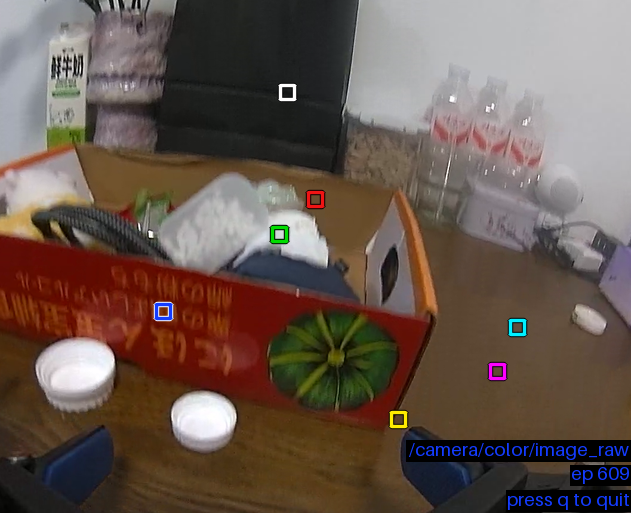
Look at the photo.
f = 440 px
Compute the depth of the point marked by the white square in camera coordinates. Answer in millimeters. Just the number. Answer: 572
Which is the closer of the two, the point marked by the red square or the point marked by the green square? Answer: point marked by the green square
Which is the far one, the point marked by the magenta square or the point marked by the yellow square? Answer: point marked by the magenta square
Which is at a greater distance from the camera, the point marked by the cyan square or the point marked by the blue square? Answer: point marked by the cyan square
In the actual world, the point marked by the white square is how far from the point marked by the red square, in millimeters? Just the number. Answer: 240
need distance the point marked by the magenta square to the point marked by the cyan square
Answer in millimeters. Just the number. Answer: 90
